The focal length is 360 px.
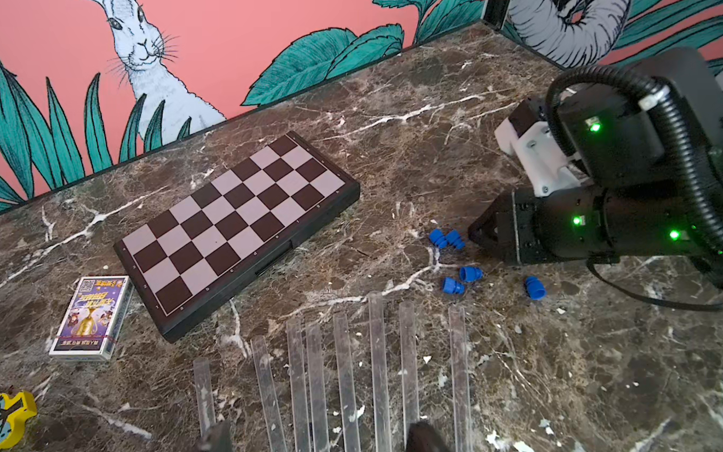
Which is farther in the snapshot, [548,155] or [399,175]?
[399,175]

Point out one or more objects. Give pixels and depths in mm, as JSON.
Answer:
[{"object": "marble table", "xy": [613, 423], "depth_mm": 343}, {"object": "yellow-and-blue toy", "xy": [0, 423], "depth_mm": 294}, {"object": "folded chessboard", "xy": [235, 226], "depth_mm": 418}]

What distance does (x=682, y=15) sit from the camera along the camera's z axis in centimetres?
57.5

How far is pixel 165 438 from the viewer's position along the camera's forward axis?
310 mm

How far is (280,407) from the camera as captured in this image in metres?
0.331

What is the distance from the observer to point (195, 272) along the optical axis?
37.9 centimetres

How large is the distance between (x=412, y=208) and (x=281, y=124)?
0.255 metres

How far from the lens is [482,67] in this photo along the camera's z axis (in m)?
0.666

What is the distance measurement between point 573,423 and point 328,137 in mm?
434

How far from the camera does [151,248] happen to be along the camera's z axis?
1.301 feet

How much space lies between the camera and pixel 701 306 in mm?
403

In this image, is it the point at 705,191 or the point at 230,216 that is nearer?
the point at 705,191

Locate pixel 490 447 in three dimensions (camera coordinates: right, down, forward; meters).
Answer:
(0.109, 0.180, 0.326)

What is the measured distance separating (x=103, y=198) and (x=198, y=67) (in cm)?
23.4

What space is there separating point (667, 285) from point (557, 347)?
0.145 m

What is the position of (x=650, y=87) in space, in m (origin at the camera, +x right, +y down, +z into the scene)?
(0.163, -0.074, 0.233)

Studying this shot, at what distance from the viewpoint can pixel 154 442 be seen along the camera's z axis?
308mm

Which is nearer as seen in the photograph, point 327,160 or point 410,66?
point 327,160
